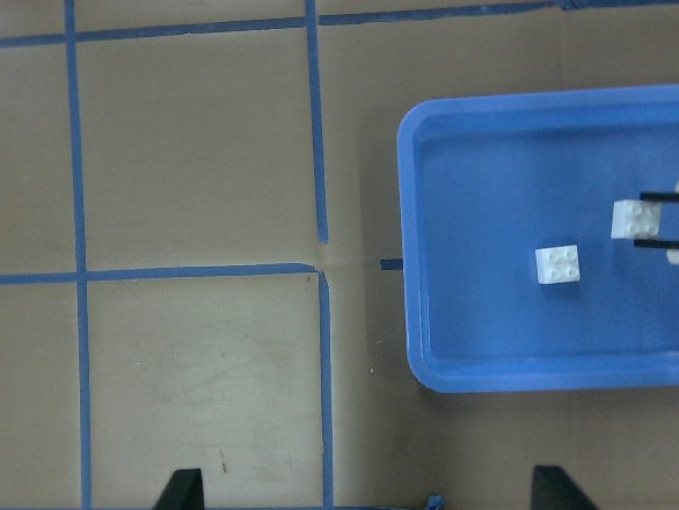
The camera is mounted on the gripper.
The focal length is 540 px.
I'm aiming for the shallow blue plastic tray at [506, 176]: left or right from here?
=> right
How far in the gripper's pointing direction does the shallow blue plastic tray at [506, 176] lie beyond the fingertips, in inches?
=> 14.8 in
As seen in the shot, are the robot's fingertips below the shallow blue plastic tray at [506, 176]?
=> yes
